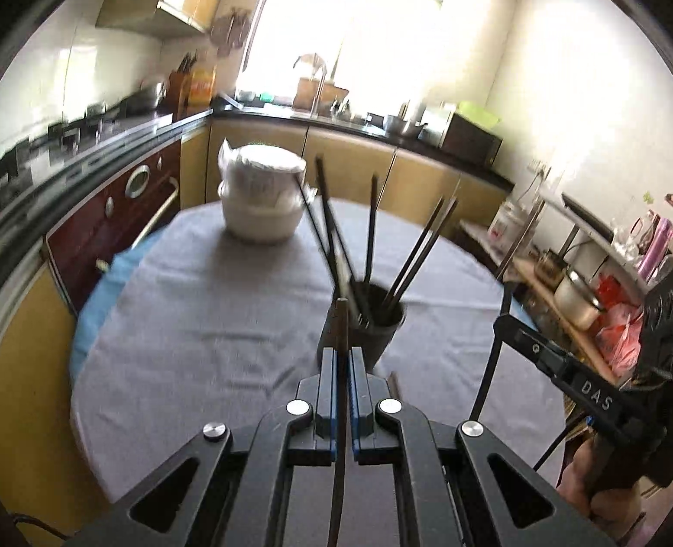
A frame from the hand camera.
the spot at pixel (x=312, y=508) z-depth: 17.6 centimetres.
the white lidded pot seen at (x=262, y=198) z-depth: 42.2 centimetres.
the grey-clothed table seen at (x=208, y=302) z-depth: 34.5 centimetres.
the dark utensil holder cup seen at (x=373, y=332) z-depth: 24.8 centimetres.
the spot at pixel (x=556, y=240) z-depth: 103.1 centimetres.
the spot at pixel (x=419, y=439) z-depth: 5.9 centimetres.
